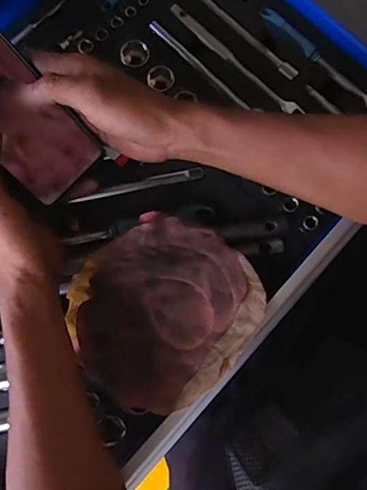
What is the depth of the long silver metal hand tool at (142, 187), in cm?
44.4
